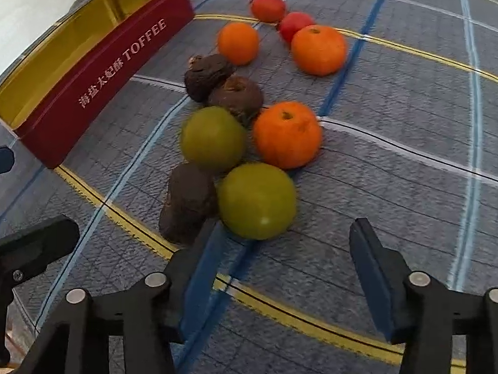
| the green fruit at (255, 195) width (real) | 0.04 metres |
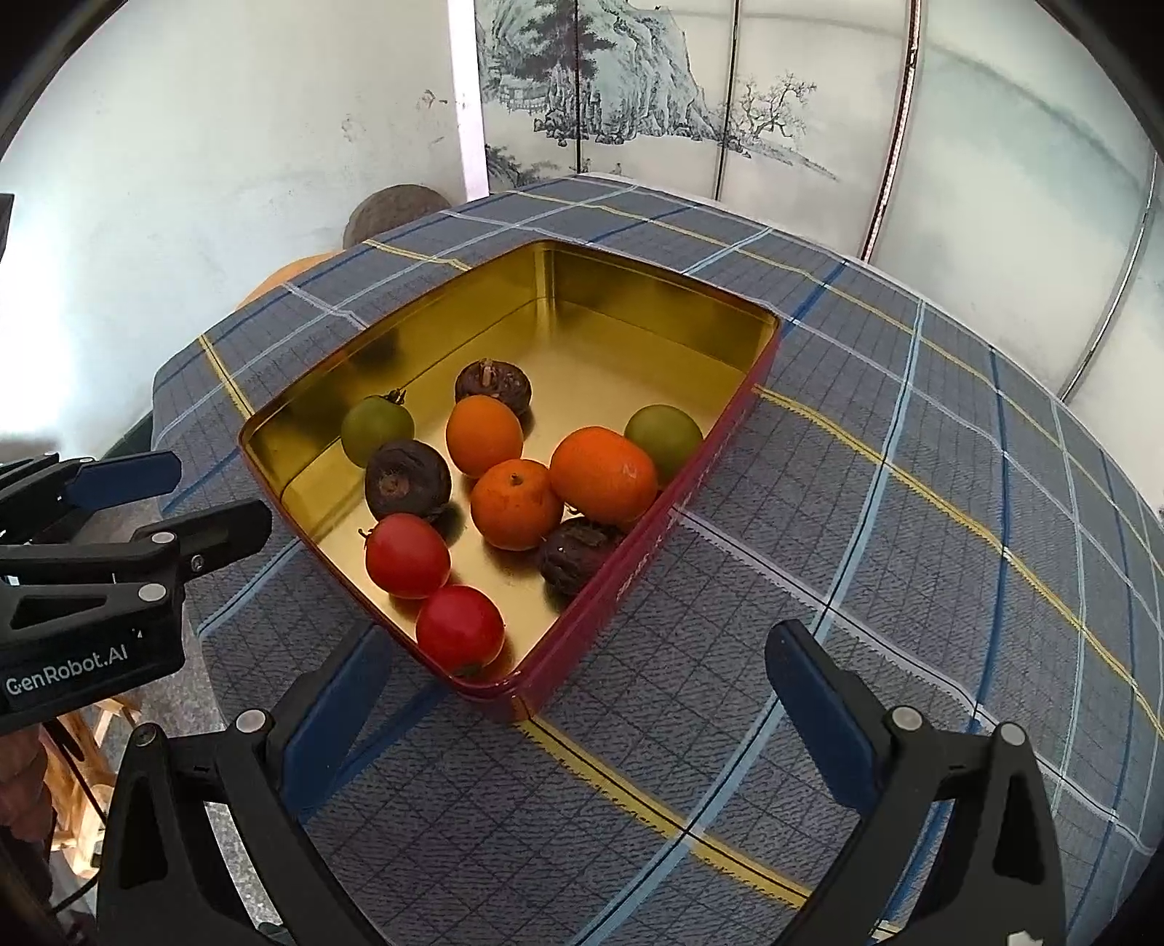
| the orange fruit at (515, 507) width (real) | 0.03 metres |
